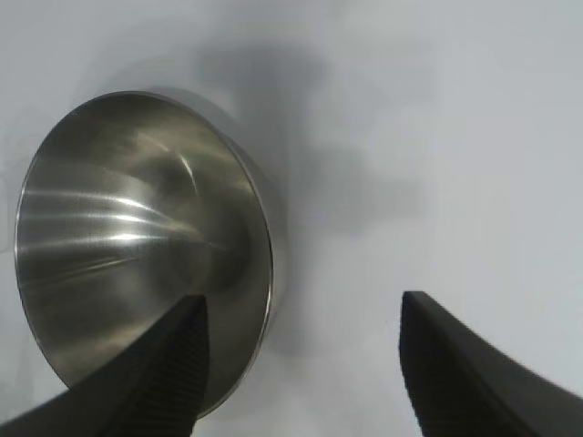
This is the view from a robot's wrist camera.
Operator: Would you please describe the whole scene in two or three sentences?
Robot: A shiny, grey metal vessel, like a cup or bowl, sits on the left of a plain white surface with its open mouth in view. Soft shadows fall on the surface beside it. Two dark gripper fingers reach in from the bottom edge of the photo.
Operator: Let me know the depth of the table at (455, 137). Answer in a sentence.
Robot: The table at (455, 137) is at a depth of 28.6 centimetres.
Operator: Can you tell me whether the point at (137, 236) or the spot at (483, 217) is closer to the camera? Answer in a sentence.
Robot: Of the point at (137, 236) and the spot at (483, 217), nearest the camera position is the spot at (483, 217).
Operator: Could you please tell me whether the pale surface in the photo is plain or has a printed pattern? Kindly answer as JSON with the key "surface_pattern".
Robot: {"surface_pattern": "plain"}
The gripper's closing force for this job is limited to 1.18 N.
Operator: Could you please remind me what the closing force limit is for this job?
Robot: 1.18 N
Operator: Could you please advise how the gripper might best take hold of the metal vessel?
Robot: Gently pinch its wall at the rim.
